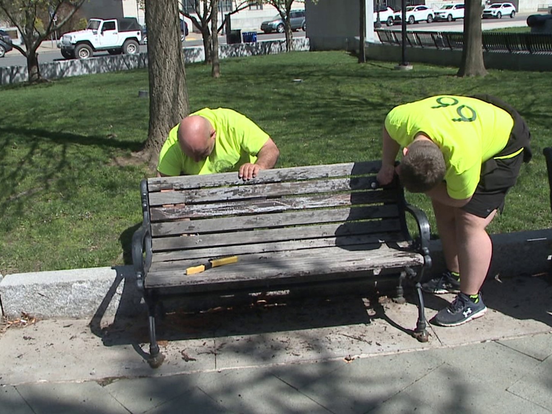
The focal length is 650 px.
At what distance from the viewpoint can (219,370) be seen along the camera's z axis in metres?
3.45

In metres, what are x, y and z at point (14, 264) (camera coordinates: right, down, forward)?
(-1.86, 0.41, 4.67)

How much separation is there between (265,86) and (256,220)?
10.2m

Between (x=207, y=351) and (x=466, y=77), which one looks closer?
(x=207, y=351)

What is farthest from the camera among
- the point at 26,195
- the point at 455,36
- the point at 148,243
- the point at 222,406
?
the point at 455,36

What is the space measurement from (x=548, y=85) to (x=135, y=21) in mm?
25243

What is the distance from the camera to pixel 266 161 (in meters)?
4.15

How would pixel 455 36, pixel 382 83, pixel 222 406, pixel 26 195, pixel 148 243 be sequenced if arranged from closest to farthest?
pixel 222 406, pixel 148 243, pixel 26 195, pixel 382 83, pixel 455 36

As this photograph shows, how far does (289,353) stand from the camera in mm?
3595

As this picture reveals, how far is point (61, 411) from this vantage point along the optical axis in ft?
10.4

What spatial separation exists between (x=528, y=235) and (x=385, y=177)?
1222 millimetres

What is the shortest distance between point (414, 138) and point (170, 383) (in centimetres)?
179

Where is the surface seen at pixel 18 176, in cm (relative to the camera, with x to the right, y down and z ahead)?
(-259, -30, 661)

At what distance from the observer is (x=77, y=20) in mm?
35370

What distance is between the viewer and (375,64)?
19.0 metres

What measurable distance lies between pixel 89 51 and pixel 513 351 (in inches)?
1175

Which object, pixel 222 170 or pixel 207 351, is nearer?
pixel 207 351

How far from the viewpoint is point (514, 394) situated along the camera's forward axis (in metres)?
3.11

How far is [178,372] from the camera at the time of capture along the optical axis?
11.3 ft

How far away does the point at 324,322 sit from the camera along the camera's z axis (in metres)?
3.94

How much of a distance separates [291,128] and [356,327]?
17.1ft

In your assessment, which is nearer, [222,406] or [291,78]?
[222,406]

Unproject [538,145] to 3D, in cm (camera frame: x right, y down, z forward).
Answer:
(281, -66, 700)
